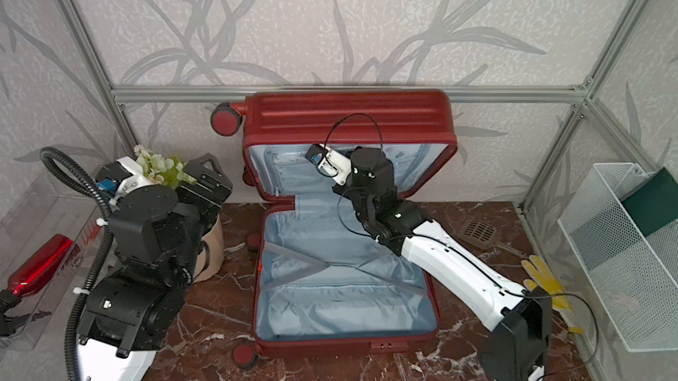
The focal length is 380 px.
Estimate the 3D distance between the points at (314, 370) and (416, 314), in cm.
28.0
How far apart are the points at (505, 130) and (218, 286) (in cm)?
91.0
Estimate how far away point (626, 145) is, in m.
0.83
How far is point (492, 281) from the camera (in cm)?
53.2
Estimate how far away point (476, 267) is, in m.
0.55
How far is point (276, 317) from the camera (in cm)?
95.8
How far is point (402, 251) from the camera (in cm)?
61.4
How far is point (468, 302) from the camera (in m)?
0.55
